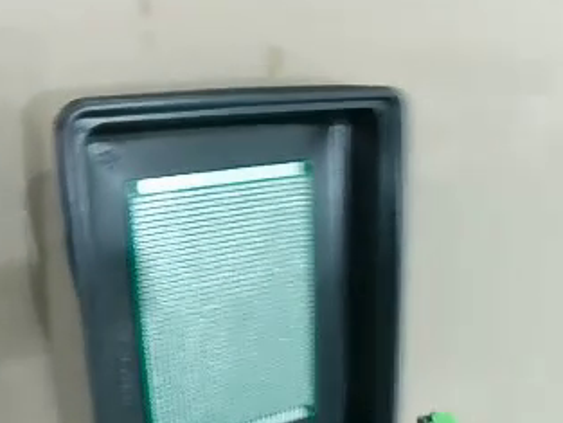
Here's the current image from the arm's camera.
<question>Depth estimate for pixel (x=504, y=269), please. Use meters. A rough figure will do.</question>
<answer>Approximately 0.35 meters.</answer>
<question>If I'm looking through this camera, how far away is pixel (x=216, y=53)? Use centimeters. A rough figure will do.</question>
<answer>Approximately 24 centimeters.</answer>
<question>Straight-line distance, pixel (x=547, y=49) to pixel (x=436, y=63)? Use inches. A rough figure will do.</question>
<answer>Approximately 3 inches.</answer>
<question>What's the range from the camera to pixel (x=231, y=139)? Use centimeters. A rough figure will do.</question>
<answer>Approximately 25 centimeters.</answer>
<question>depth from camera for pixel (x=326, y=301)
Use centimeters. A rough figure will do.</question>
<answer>Approximately 29 centimeters.</answer>
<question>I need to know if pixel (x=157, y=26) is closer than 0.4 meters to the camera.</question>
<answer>Yes.</answer>
